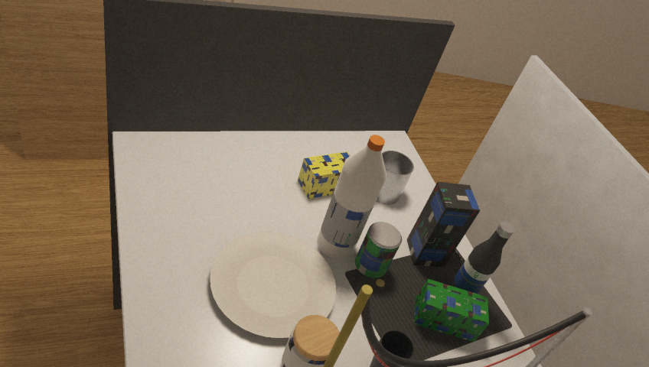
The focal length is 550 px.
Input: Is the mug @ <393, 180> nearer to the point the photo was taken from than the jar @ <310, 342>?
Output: No.
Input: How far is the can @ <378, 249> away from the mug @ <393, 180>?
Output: 0.244 m.
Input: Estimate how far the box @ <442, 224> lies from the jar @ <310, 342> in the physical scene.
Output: 0.401 m.
